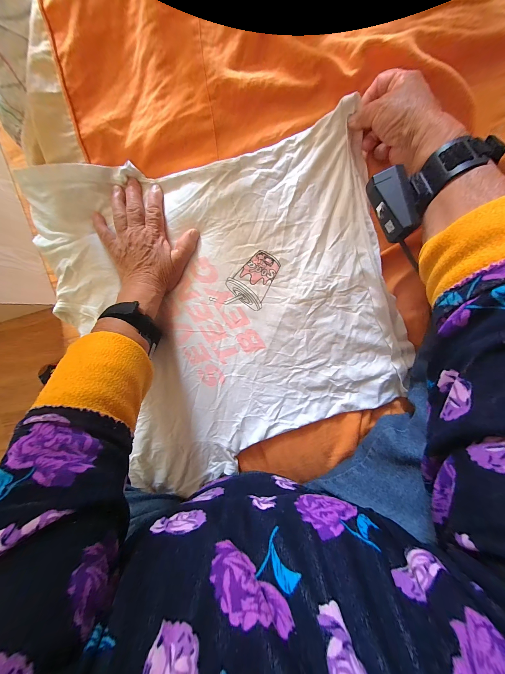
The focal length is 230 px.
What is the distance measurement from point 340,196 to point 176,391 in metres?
0.375

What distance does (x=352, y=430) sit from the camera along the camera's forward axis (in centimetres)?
35.9

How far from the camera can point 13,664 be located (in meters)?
0.103

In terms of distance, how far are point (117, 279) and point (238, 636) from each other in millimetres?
375

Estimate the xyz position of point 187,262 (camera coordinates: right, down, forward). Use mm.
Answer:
(-96, -109, 335)

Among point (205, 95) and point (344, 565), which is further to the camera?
point (205, 95)

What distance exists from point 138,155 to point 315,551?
0.469 meters

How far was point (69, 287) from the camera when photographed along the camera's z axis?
0.335 m

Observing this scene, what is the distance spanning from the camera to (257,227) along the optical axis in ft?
1.058

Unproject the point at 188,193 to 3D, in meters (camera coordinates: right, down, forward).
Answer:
(-0.088, -0.197, 0.313)

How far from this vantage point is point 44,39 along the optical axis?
0.860 ft

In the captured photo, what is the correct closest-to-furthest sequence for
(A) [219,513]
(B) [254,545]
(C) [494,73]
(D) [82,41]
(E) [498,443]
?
(E) [498,443] → (B) [254,545] → (A) [219,513] → (D) [82,41] → (C) [494,73]

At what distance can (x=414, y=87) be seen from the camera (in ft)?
0.777

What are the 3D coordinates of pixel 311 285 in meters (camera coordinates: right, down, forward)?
(0.086, -0.074, 0.329)

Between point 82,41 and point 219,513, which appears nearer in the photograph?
point 219,513

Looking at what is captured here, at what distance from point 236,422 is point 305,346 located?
6.34 inches

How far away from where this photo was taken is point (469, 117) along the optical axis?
303 millimetres

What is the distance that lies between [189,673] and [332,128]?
0.503 meters

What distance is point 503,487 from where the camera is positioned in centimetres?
11.7

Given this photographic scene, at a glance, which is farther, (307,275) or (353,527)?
(307,275)

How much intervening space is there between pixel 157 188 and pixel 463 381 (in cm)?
40.3

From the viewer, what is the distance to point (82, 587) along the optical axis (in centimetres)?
13.6

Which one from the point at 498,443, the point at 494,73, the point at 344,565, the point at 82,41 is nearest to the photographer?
the point at 498,443
